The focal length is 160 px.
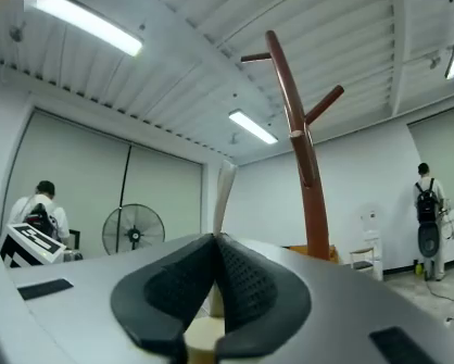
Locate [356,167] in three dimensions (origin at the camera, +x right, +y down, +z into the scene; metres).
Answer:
(3.456, -0.244, 3.798)

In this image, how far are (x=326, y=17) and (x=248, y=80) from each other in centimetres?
153.9

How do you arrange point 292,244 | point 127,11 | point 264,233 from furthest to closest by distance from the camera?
point 264,233, point 292,244, point 127,11

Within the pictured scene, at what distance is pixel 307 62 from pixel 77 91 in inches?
177.86

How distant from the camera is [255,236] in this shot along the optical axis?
551.7cm

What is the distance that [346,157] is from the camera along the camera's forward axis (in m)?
3.981

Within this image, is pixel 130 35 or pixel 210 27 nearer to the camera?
pixel 130 35

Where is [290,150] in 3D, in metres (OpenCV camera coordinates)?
(1.967, -0.923, 4.843)

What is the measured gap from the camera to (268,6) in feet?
4.114

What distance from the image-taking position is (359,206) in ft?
12.145

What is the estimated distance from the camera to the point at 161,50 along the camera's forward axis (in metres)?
1.816

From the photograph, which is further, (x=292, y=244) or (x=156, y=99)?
(x=292, y=244)

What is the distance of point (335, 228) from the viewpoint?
4.055 meters

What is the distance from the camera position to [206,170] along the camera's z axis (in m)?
5.288

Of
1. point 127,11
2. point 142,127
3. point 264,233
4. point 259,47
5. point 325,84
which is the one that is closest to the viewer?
point 127,11

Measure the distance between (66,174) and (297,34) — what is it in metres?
5.054

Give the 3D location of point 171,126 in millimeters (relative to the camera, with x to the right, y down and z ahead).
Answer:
(-1419, -1406, 3906)

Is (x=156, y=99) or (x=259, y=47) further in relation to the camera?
(x=156, y=99)

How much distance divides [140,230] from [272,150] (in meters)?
4.304

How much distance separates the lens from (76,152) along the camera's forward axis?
2.832 metres

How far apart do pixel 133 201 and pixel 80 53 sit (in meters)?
3.423

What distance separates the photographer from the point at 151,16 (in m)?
1.180

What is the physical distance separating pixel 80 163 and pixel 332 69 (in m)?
5.495
